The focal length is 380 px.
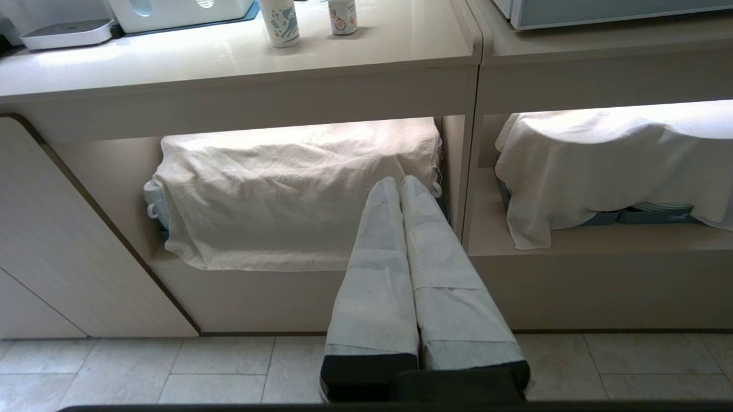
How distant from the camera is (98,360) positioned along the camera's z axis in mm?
1263

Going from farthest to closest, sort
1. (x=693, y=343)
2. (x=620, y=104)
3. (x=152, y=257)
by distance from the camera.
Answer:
(x=693, y=343) → (x=152, y=257) → (x=620, y=104)

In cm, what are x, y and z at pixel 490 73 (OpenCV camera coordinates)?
(19.6, -20.9, 59.5)

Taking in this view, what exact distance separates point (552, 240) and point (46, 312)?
1521 millimetres

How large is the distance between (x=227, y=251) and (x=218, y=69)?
51.7cm

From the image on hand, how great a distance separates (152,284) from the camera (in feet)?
3.383

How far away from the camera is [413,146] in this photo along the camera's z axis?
897 mm

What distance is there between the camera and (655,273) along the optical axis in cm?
93.1

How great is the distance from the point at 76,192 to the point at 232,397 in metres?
0.724

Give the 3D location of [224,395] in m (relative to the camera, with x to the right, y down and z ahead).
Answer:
(-0.434, 0.579, 1.138)

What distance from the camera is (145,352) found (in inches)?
49.85

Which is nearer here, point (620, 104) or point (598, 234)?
point (620, 104)

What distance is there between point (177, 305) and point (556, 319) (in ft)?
3.691

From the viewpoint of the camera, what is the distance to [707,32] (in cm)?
55.6

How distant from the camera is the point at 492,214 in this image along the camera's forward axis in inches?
39.53

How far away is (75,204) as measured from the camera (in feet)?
2.736

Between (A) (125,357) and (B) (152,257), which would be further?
(A) (125,357)

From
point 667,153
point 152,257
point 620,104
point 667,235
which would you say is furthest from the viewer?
point 152,257

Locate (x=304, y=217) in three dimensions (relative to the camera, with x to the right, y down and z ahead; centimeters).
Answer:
(-15.6, 3.0, 95.1)

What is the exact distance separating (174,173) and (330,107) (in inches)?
21.70

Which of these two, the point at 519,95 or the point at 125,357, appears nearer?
the point at 519,95

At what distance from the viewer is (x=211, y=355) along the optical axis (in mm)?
1228

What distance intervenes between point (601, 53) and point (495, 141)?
18.67 inches
